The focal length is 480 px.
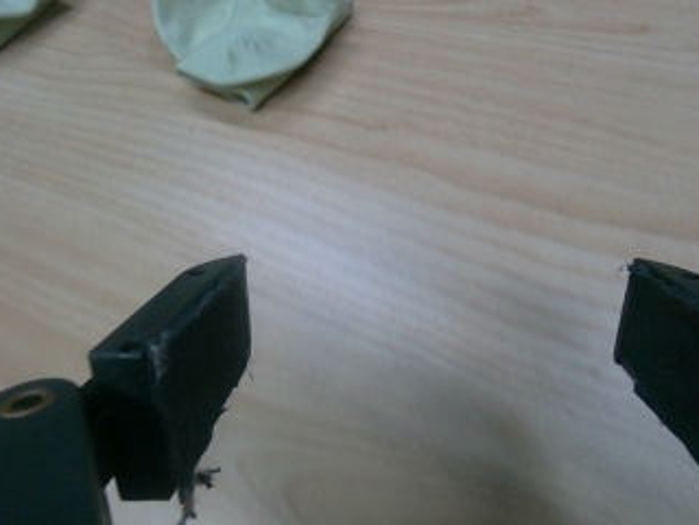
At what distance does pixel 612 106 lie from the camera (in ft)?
0.601

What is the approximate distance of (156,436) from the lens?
0.068 metres

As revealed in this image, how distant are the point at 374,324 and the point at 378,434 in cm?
3.3

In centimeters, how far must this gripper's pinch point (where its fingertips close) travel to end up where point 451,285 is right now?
4.3

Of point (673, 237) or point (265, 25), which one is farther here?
point (265, 25)

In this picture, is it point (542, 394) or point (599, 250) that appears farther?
point (599, 250)

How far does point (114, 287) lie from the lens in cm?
16.9

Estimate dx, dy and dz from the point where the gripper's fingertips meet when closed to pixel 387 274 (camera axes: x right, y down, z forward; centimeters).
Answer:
(-0.5, -0.2, 4.5)

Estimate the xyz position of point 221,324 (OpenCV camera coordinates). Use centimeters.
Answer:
(-2.2, 1.1, 8.5)

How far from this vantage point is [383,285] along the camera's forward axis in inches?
6.08

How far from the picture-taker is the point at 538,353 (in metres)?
0.136

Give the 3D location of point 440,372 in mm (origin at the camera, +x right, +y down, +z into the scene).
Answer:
(27, 32, 137)

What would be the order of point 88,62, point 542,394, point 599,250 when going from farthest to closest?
point 88,62, point 599,250, point 542,394

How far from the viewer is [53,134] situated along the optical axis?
21.6 cm

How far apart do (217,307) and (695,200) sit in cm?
16.3

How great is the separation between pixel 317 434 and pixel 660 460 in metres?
0.091

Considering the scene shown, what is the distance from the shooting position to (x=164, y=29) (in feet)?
0.781

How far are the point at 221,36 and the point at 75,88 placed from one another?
0.076 meters

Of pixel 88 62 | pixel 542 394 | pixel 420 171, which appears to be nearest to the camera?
pixel 542 394

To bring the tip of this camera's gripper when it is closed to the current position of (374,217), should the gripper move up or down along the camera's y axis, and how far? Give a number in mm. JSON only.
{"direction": "up", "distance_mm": 22}

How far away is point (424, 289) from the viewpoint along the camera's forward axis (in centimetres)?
15.2

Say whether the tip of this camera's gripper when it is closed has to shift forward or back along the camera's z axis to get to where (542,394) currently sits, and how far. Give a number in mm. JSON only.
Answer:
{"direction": "forward", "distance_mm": 18}

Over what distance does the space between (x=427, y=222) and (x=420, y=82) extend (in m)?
0.075

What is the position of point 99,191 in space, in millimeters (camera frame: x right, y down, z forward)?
(-98, -28, 194)

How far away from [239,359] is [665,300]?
0.253 ft

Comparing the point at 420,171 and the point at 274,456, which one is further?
the point at 420,171

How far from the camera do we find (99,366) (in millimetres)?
64
